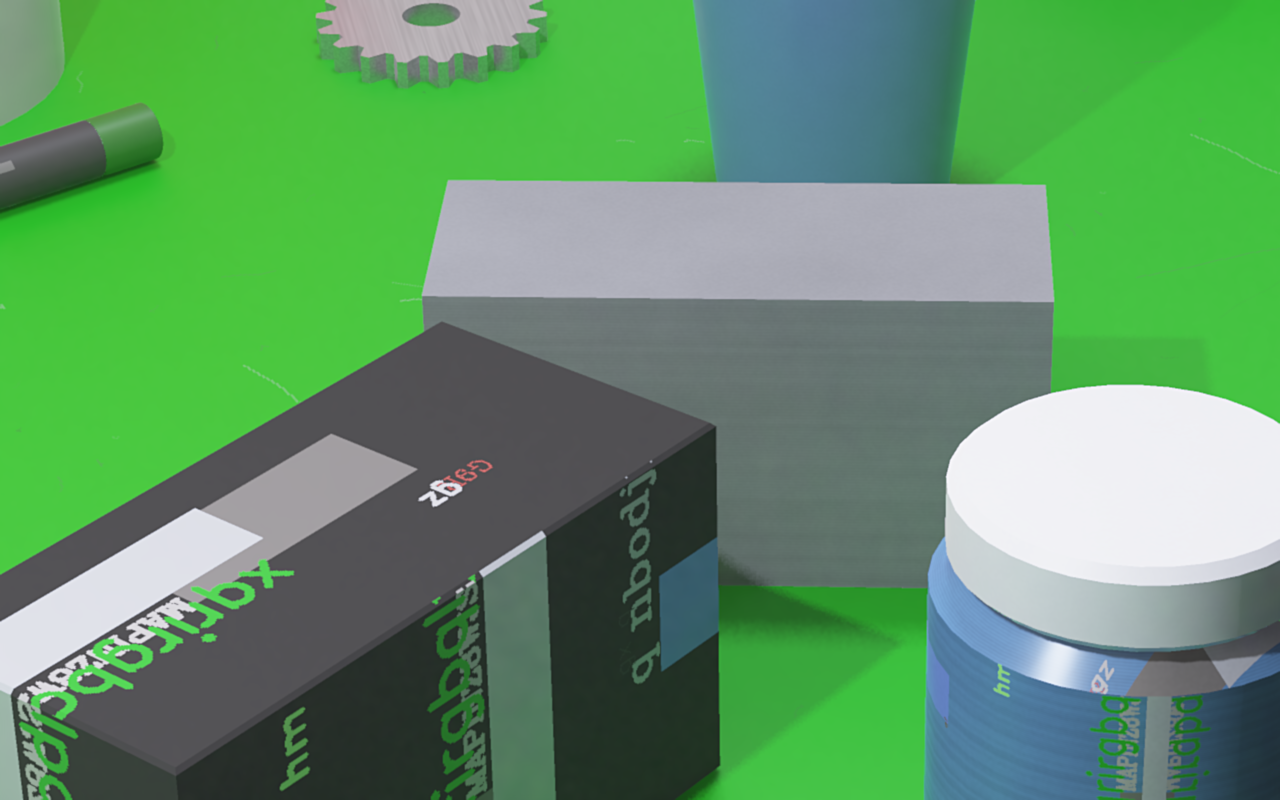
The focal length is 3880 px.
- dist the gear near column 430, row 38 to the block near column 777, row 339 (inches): 11
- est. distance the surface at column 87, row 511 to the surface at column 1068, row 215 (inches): 10
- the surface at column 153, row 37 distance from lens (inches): 40
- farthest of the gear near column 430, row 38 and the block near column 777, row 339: gear
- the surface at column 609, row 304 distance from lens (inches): 29
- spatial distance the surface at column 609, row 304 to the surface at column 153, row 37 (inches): 12
